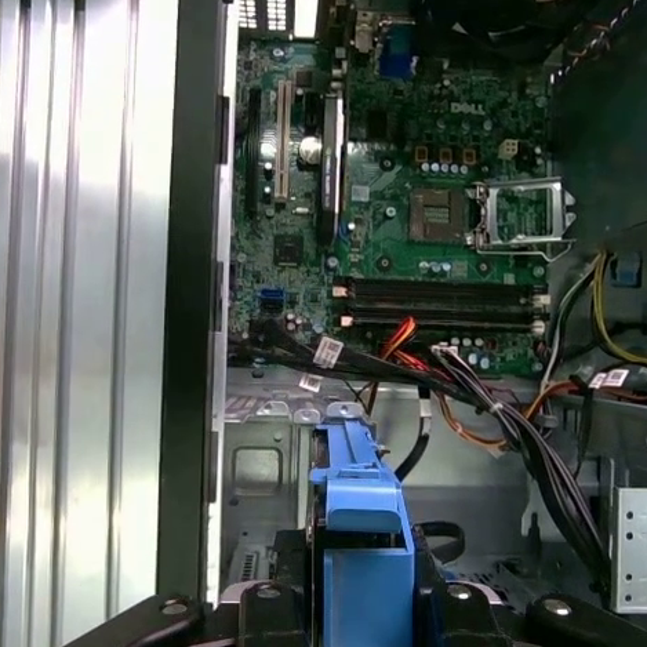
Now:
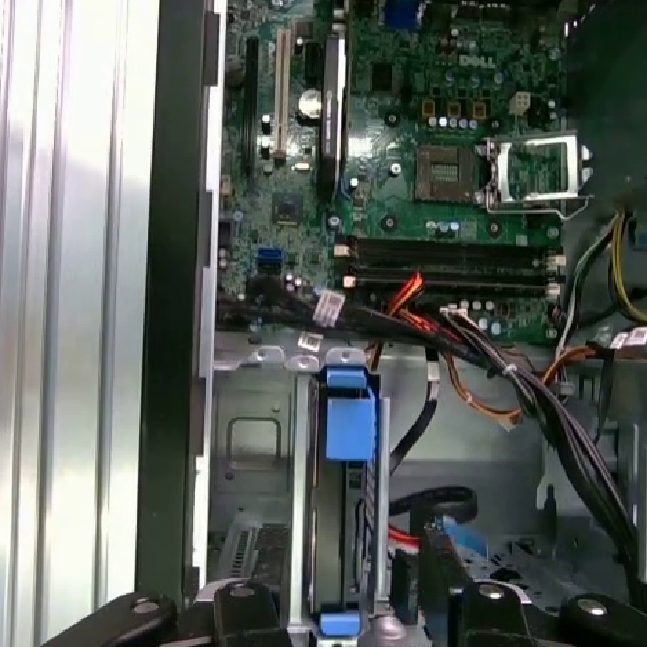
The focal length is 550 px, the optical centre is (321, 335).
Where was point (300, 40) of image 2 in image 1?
[300, 90]
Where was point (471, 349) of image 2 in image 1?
[460, 388]
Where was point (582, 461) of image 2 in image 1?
[562, 496]
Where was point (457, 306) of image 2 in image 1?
[448, 344]
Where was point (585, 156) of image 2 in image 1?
[569, 202]
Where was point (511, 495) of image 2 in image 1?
[499, 518]
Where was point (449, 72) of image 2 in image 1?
[440, 119]
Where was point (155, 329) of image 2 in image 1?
[172, 389]
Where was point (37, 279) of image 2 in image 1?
[51, 316]
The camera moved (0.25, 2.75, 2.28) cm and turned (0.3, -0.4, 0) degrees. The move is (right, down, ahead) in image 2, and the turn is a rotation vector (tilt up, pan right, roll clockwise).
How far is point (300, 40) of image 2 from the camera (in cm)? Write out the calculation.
Same point in image 1: (300, 90)
Lens distortion: small
Without the rotation = (300, 90) rotated by (-0.3, 0.4, 0) degrees = (304, 94)
Shift in y = 94 - 40 = 54 px
Pixels from centre = 94 - 335 = -241 px
Depth = (focal length * move down - pixels from centre * move ahead) / shift = (550 * 2.75 - (-241) * 2.28) / 54 = (1512.5 - (-549.48)) / 54 = 2061.98 / 54 = 38.2 cm
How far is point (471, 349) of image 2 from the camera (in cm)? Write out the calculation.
Same point in image 1: (460, 388)
Lens distortion: small
Without the rotation = (460, 388) rotated by (-0.3, 0.4, 0) degrees = (464, 391)
Shift in y = 391 - 349 = 42 px
Pixels from centre = 391 - 335 = 56 px
Depth = (focal length * move down - pixels from centre * move ahead) / shift = (550 * 2.75 - 56 * 2.28) / 42 = (1512.5 - 127.68) / 42 = 1384.82 / 42 = 33.0 cm
